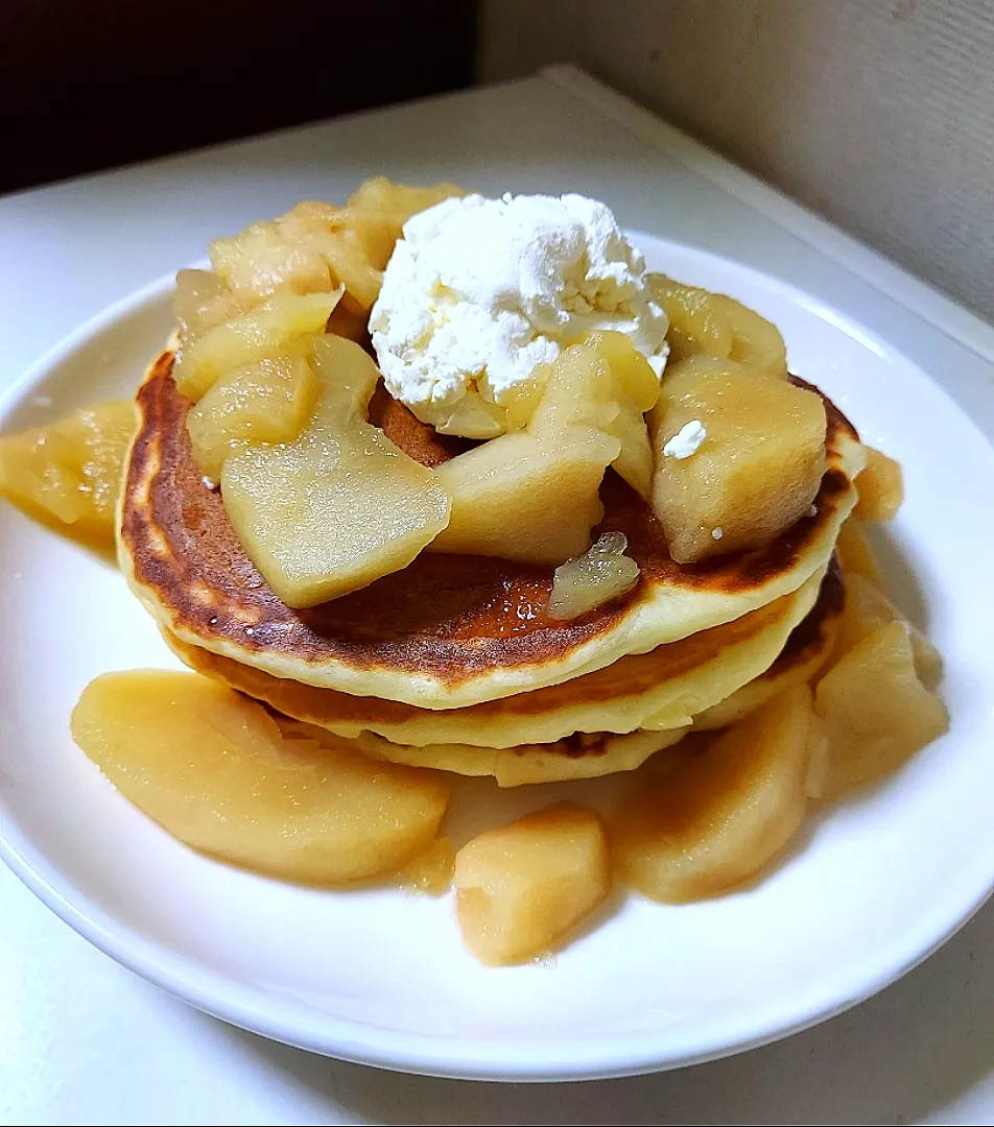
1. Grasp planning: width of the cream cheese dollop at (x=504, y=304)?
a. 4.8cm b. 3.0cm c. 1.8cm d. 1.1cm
a
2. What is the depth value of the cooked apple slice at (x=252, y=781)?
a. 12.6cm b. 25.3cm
b
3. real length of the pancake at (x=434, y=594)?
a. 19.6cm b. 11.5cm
b
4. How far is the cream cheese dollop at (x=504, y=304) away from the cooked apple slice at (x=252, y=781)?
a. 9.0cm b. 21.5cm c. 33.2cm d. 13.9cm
a
